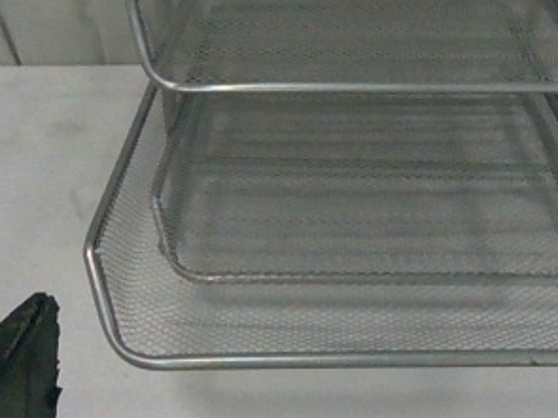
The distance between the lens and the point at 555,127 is 50.3 cm.
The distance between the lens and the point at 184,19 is 44.1 cm.
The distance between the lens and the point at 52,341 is 10.0 cm.
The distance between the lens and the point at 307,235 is 51.2 cm.
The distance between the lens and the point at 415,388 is 41.8 cm.
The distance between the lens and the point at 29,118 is 64.0 cm.
